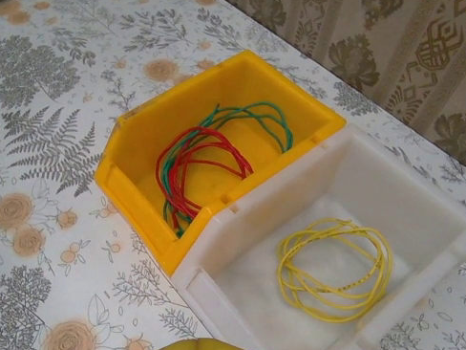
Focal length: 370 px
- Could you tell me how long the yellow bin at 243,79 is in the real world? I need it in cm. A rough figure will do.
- Approximately 18 centimetres.
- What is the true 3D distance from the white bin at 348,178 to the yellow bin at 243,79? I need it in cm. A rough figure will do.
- 13 centimetres or so.
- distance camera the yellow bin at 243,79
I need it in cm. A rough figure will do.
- Around 35 centimetres.
